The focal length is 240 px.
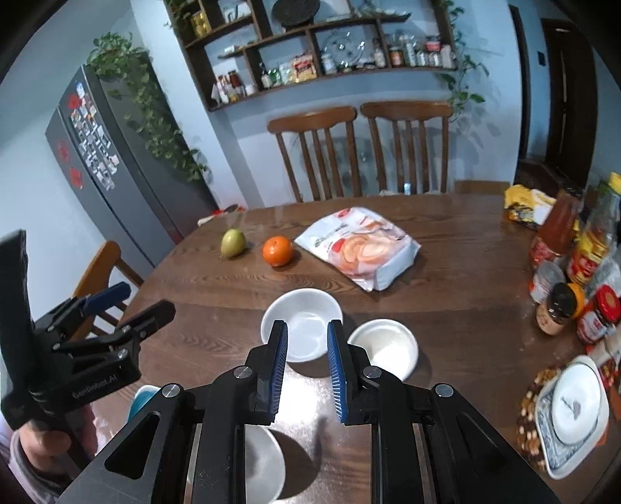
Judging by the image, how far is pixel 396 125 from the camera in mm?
932

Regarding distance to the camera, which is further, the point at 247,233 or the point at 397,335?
the point at 247,233

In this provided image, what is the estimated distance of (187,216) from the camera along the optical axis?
4.391 ft

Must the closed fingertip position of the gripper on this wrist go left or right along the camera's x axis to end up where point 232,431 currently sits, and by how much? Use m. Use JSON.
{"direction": "left", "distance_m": 0.022}

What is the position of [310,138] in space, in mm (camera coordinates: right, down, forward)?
(10, -661, 1118)

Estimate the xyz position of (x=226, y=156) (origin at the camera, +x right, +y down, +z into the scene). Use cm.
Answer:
(-48.7, -65.7, 127.0)

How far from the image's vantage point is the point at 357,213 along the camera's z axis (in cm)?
49.3

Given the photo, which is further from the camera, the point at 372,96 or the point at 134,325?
the point at 372,96

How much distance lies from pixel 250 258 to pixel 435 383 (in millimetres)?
438

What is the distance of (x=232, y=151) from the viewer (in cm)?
131.5

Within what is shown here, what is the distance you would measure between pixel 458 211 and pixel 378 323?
368mm

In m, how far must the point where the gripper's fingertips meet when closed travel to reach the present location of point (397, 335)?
0.188

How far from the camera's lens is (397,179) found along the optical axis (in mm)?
1120

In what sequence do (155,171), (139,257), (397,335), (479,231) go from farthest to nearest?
(139,257) → (155,171) → (479,231) → (397,335)

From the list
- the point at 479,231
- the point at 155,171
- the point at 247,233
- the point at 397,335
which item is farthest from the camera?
the point at 155,171

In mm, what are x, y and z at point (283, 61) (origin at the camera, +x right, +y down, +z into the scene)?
(-127, -1034, 883)

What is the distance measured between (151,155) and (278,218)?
0.998 metres

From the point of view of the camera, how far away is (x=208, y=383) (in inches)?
13.25

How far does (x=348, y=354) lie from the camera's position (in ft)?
0.302

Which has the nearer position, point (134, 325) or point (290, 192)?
point (134, 325)

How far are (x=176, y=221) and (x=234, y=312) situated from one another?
1099 millimetres

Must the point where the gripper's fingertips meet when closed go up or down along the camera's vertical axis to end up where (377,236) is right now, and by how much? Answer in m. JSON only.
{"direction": "up", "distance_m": 0.086}

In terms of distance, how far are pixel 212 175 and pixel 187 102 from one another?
1.688ft

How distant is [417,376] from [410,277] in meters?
0.173

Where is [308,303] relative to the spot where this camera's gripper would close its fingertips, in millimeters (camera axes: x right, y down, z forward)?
(0, 22, 237)

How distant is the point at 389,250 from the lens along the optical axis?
1.160 ft

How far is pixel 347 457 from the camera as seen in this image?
8.70 inches
